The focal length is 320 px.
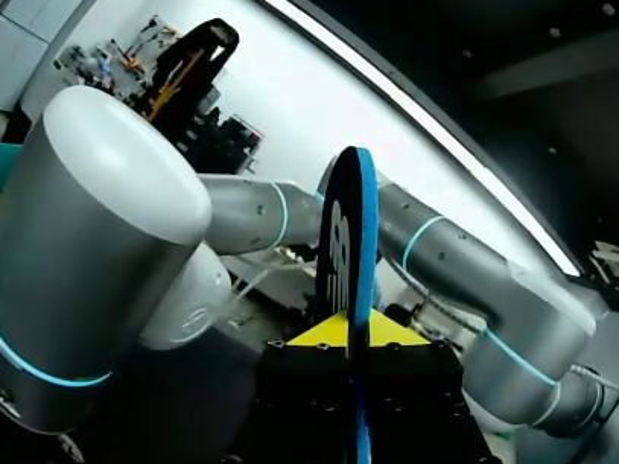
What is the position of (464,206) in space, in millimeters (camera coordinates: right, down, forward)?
(1786, -270, 3410)

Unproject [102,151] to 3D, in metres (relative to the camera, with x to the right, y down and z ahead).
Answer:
(-0.073, -0.024, 0.093)

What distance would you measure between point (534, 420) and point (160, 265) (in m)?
0.426

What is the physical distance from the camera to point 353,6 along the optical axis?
2.495 meters

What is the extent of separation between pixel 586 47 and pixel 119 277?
2.253 metres

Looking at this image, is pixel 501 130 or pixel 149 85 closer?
pixel 149 85

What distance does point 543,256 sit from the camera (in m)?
3.705

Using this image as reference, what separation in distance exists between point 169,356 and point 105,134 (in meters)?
0.684

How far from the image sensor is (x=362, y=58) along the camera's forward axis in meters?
2.603

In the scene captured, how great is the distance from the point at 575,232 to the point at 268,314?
395.9 centimetres

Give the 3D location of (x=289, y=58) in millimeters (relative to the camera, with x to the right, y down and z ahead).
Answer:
(-249, -1710, 2885)

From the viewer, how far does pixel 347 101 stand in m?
3.041

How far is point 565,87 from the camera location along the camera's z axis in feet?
6.151

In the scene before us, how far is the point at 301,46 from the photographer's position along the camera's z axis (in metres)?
2.881

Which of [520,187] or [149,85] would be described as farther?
[520,187]

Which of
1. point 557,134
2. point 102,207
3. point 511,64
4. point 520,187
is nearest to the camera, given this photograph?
point 102,207

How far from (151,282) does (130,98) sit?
10.174 feet

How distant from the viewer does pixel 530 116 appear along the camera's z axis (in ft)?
8.687

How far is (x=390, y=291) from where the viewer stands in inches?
132.56

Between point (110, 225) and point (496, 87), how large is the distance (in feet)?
10.225

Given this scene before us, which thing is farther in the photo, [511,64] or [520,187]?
[520,187]

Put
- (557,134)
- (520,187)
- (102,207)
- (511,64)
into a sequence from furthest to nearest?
1. (520,187)
2. (557,134)
3. (511,64)
4. (102,207)

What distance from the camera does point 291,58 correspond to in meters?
2.886
